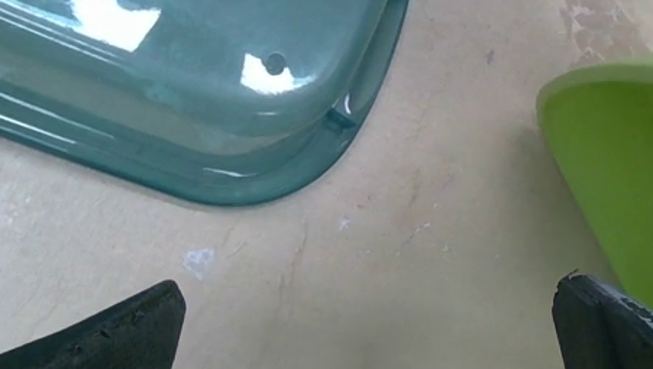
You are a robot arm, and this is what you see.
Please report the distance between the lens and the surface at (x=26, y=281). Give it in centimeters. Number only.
31.7
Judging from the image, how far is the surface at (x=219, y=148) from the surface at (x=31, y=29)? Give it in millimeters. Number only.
95
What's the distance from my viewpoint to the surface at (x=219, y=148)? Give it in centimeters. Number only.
32.2
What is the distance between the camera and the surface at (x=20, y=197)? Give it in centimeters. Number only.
32.0
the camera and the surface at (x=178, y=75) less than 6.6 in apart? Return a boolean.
false
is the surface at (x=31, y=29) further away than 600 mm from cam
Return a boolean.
false
